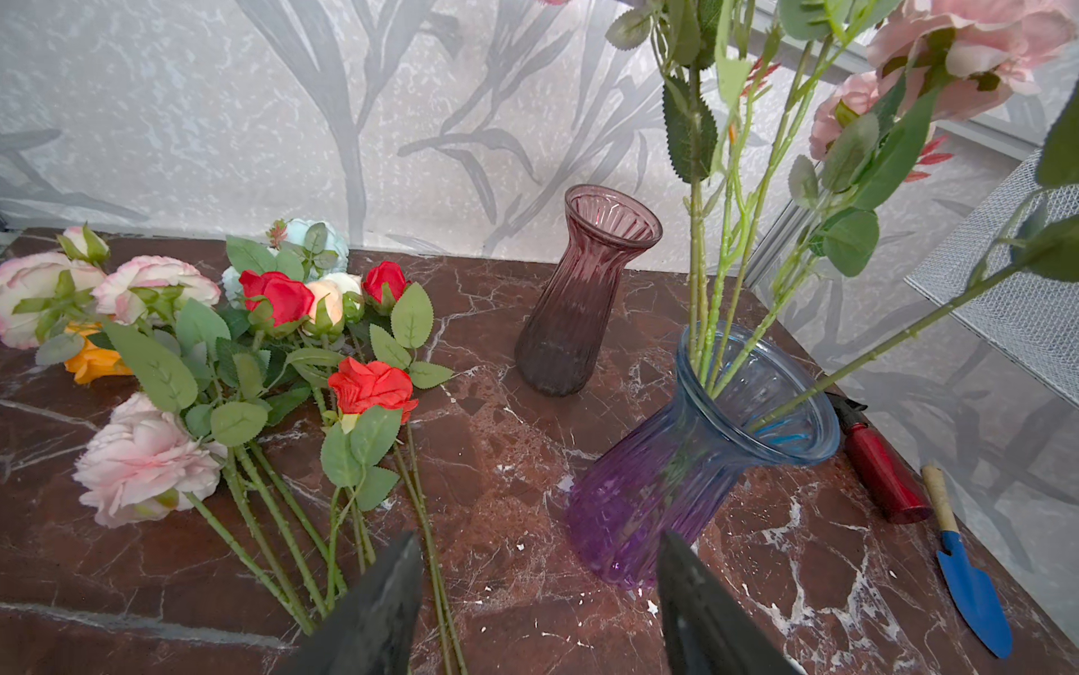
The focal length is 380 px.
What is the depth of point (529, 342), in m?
0.445
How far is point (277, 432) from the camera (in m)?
0.350
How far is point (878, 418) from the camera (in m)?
0.653
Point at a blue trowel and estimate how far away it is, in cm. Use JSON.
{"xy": [970, 589], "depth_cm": 43.7}
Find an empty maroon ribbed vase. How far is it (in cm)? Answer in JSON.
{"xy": [577, 298], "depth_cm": 38.7}
